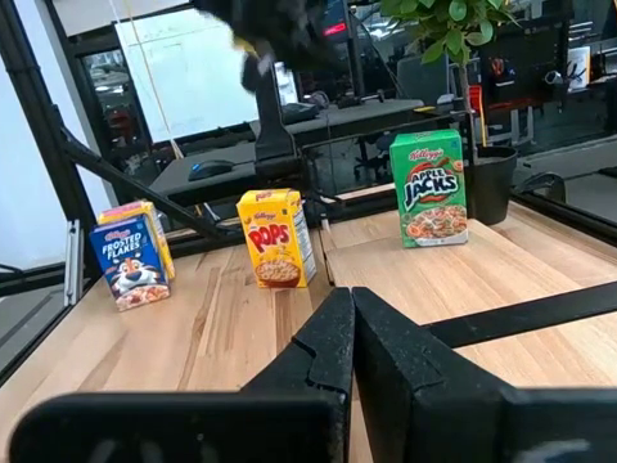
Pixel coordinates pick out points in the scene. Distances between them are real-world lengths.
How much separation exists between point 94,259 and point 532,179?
30.19 inches

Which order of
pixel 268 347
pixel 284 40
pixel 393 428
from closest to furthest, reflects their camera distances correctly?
1. pixel 393 428
2. pixel 268 347
3. pixel 284 40

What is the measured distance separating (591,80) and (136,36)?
327.6 centimetres

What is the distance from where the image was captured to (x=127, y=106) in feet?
12.022

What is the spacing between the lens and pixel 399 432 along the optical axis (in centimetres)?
6.6

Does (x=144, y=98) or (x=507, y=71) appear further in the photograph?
(x=144, y=98)

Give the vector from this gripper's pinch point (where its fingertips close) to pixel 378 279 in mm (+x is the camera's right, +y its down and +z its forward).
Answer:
(60, 32, 328)

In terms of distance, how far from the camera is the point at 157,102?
3453 millimetres

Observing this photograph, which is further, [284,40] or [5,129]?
[5,129]

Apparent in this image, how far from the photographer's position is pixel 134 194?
0.742 metres

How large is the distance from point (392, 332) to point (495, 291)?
0.333 meters

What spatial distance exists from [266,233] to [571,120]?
504.3 centimetres

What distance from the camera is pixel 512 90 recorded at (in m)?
2.494

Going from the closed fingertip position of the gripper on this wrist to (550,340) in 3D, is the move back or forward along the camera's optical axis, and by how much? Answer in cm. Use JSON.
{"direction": "forward", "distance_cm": 19.3}

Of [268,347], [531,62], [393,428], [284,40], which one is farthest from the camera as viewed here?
[531,62]

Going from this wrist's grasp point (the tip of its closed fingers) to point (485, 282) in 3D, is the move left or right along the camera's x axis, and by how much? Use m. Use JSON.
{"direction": "right", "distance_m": 0.152}

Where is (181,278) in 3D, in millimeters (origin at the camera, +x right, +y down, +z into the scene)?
(-200, 75, 671)

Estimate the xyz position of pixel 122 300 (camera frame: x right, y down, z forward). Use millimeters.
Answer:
(-260, 97, 593)

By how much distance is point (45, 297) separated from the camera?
2.335 feet

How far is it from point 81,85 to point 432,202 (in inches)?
156.86

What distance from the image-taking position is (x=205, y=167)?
114.4 centimetres

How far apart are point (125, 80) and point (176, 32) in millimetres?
666

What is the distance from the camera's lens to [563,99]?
8.082ft

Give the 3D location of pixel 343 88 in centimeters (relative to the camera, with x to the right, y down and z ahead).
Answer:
(12.3, -49.3, 144.1)

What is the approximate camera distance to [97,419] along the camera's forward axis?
0.036 metres

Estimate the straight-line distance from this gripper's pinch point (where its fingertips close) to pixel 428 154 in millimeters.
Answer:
369

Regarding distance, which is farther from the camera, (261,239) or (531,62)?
(531,62)
